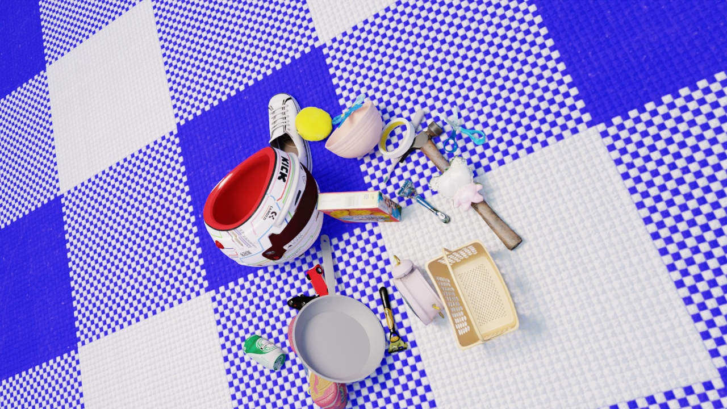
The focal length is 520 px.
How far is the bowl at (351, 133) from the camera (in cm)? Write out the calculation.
Endpoints: (330, 151), (375, 106)
Actual span ≈ 14.7 cm
Apparent span = √((375 - 330)² + (151 - 106)²) = 64 px
Depth = focal length · actual span / apparent span = 520 · 14.7 / 64 = 119.4 cm
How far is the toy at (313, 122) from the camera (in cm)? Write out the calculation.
Endpoints: (294, 124), (332, 124)
Actual span ≈ 9.3 cm
Apparent span = 332 - 294 = 38 px
Depth = focal length · actual span / apparent span = 520 · 9.3 / 38 = 127.3 cm
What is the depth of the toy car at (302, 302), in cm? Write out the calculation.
Endpoints: (287, 304), (318, 296)
Actual span ≈ 7.5 cm
Apparent span = √((318 - 287)² + (304 - 296)²) = 32 px
Depth = focal length · actual span / apparent span = 520 · 7.5 / 32 = 121.9 cm
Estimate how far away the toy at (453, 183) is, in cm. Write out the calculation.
Endpoints: (448, 167), (481, 201)
Actual span ≈ 10.1 cm
Apparent span = √((481 - 448)² + (201 - 167)²) = 47 px
Depth = focal length · actual span / apparent span = 520 · 10.1 / 47 = 111.7 cm
